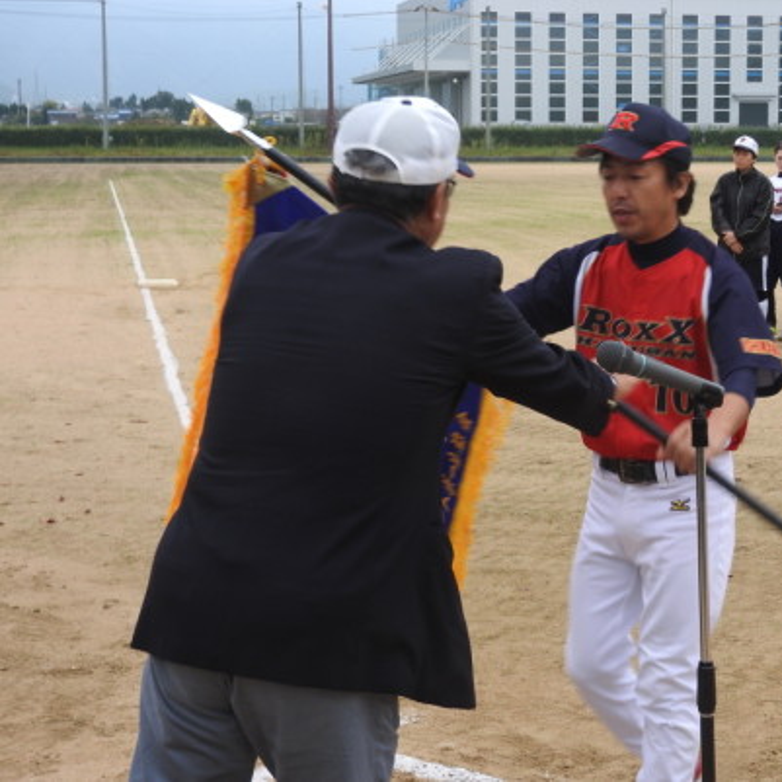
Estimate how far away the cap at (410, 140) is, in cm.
308.3
